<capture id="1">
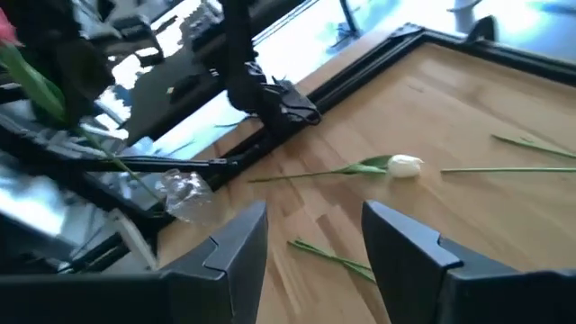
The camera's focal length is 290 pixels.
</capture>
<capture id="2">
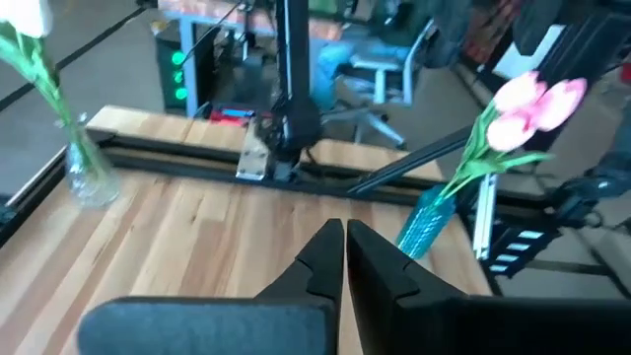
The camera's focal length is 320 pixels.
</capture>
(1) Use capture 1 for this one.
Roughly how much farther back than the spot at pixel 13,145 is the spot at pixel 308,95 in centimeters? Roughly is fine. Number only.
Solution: 23
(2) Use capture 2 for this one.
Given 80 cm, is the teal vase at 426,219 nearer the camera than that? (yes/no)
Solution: yes
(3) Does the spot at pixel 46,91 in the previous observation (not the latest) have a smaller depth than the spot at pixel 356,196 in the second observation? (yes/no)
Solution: yes
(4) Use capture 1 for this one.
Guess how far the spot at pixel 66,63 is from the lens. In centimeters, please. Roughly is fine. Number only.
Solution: 27
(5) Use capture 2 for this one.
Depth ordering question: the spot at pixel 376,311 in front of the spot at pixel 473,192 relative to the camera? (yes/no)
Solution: yes
